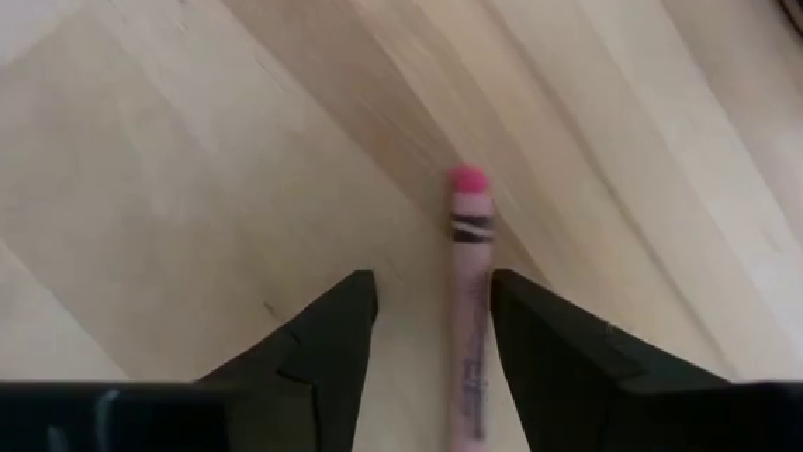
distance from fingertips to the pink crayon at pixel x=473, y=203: 2 centimeters.
